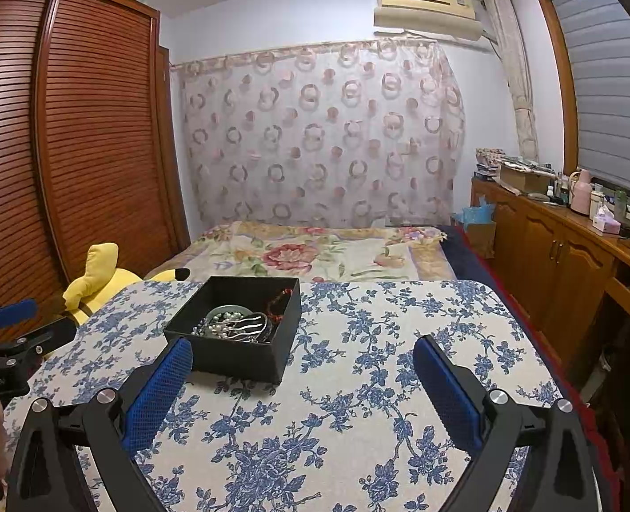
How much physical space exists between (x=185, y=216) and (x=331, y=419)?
2.356 metres

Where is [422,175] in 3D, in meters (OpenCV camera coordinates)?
(0.844, -0.632, 1.971)

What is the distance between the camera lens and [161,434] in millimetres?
190

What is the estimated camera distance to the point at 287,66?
69.41 inches

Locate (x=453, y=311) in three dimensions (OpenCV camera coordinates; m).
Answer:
(0.195, 0.076, 0.344)

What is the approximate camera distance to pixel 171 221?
133.8cm

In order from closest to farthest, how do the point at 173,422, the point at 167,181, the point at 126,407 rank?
the point at 126,407, the point at 173,422, the point at 167,181

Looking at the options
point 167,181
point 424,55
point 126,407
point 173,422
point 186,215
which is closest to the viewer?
point 126,407

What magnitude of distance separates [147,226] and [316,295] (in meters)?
1.109

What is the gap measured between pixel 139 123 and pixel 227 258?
2.646ft

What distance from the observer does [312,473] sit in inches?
6.54

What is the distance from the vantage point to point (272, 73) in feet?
5.882

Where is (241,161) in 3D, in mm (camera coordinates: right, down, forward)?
(-598, -777, 2096)

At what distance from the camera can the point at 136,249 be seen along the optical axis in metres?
1.060

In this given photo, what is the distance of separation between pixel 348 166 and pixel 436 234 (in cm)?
98.3

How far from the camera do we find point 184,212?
2176mm

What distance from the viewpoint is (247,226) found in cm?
151.3

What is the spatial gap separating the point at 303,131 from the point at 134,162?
1.324m

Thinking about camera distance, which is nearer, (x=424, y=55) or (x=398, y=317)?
(x=398, y=317)

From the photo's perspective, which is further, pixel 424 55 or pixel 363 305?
pixel 424 55

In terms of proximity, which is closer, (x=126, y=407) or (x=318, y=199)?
(x=126, y=407)

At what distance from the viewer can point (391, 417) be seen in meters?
0.211

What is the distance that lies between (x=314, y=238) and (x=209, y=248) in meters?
0.539
